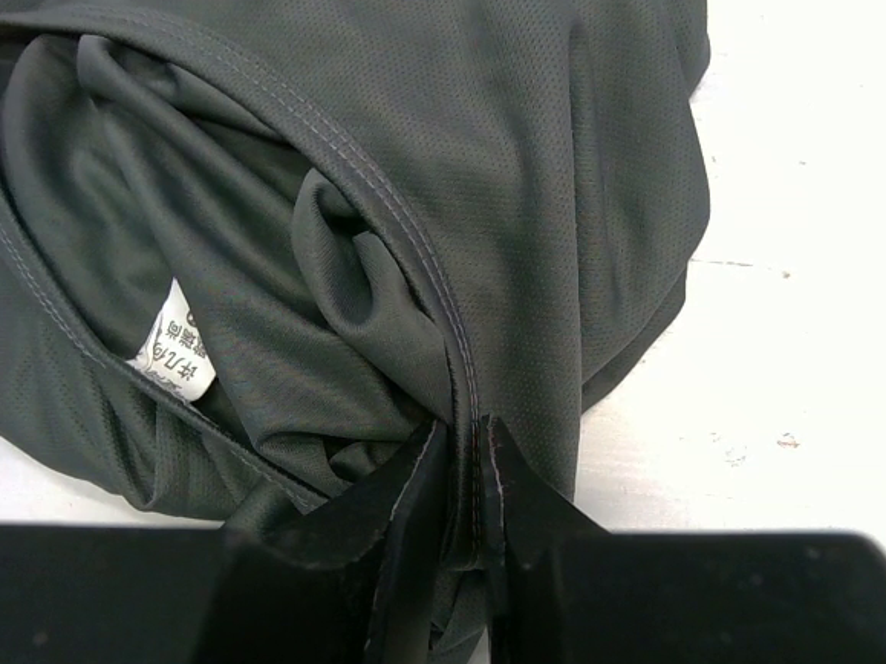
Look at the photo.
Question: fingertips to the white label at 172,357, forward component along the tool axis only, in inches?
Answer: 0.6

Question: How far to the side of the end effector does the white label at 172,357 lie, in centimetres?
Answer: 7.5 to the left

